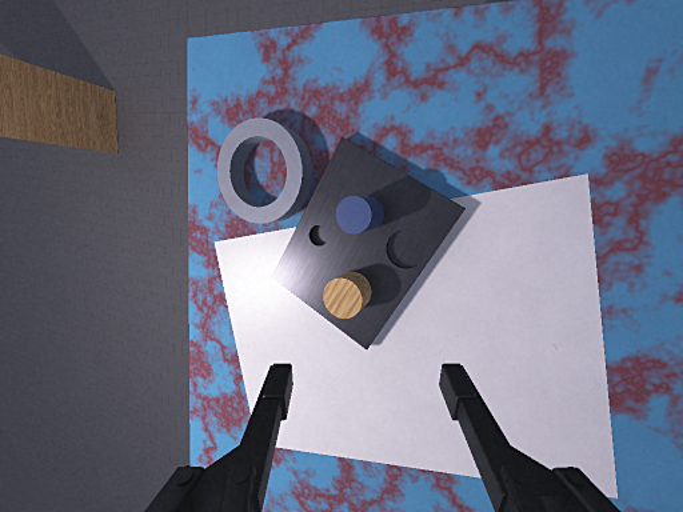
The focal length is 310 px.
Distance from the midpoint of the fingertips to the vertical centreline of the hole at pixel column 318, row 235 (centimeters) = 12 centimetres
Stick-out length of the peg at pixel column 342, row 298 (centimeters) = 3 centimetres
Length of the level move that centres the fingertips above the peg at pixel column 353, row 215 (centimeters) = 8 centimetres
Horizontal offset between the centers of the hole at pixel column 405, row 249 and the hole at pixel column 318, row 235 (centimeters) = 10 centimetres
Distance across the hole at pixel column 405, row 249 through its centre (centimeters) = 4 centimetres
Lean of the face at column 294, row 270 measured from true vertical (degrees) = 90 degrees
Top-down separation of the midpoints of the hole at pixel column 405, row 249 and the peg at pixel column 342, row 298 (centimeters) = 7 centimetres
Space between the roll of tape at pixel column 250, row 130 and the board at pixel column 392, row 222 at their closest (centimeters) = 1 centimetre
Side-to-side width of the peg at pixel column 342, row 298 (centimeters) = 4 centimetres
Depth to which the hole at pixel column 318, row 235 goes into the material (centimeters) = 1 centimetre
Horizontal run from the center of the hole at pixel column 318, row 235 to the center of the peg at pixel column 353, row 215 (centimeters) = 6 centimetres
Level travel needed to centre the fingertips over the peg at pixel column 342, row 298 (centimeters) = 8 centimetres
